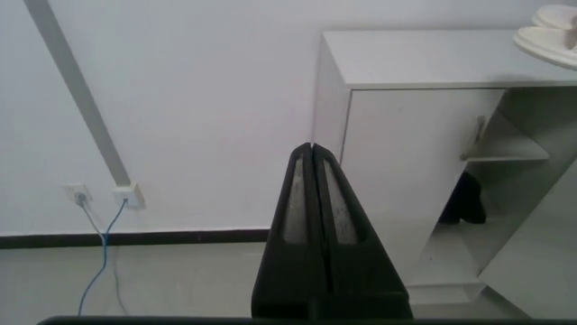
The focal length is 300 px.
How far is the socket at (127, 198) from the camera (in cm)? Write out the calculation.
True size ≈ 8.6 cm
Edges: (117, 201), (142, 194)
Apparent size = √((142 − 117)² + (201 − 194)²) = 26 px
Depth = focal length × true size ÷ apparent size = 300 × 8.6 ÷ 26 = 99.2 cm
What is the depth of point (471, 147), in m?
0.526
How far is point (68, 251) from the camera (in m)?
1.098
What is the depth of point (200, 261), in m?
1.078
